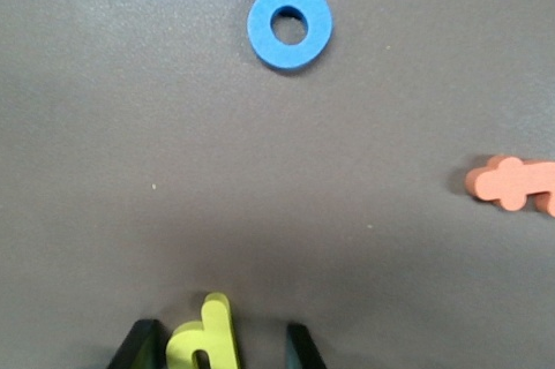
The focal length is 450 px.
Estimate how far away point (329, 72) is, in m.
0.14
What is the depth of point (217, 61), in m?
0.14
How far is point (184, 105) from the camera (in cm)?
14.4
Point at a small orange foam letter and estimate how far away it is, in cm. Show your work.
Location: (507, 182)
Opposite edges: (517, 209), (524, 161)
Span in pixels = √((524 − 517)² + (209 − 161)²) = 49 px
Real span ≈ 1.5 cm
Depth = focal length × real span / span in pixels = 450 × 1.5 / 49 = 13.8 cm
